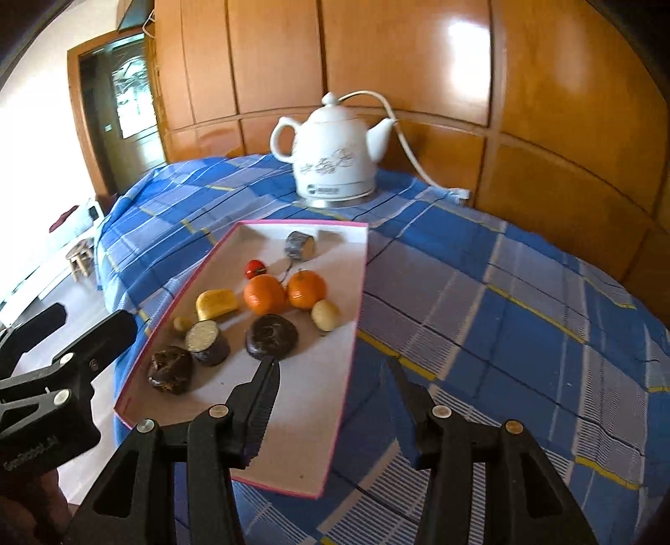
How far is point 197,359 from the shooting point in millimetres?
204

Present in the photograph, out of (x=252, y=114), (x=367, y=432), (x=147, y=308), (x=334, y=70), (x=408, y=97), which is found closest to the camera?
(x=367, y=432)

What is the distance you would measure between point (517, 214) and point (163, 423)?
623mm

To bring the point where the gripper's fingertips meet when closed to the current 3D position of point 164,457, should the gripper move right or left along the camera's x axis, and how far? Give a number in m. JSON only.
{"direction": "left", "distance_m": 0.053}

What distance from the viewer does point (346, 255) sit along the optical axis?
0.320 meters

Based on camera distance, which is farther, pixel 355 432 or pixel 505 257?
pixel 505 257

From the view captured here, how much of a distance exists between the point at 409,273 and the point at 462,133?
329mm

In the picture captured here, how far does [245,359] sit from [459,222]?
0.381 metres

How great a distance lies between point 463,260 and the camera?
31.4 centimetres

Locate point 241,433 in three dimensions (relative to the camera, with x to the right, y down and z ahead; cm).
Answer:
(-2.7, 4.4, 6.9)

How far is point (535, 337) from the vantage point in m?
0.220

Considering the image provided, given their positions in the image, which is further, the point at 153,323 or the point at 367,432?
the point at 153,323

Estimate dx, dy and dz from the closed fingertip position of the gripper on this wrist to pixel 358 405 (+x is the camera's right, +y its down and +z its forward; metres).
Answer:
(0.022, 0.051, 0.058)

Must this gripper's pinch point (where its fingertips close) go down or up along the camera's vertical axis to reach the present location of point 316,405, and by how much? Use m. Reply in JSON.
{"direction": "down", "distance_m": 0.051}

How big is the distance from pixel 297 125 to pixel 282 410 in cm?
44.5

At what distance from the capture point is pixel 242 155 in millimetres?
815

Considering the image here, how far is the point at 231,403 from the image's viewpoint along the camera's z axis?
0.082m

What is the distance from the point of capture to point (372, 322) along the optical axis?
9.71 inches

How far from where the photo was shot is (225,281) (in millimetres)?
297

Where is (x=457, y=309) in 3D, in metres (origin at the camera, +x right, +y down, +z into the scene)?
(0.139, 0.018, 0.256)

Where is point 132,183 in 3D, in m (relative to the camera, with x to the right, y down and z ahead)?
(-3.210, -1.775, 3.008)

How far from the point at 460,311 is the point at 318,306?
0.506 ft

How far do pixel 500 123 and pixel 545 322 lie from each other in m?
0.352

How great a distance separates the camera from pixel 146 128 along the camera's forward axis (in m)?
2.834

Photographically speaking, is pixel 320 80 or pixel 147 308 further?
pixel 320 80

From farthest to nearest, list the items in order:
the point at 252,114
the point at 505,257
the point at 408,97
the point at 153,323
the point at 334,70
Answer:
the point at 252,114, the point at 334,70, the point at 408,97, the point at 505,257, the point at 153,323

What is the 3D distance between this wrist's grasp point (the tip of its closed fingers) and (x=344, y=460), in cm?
8.8
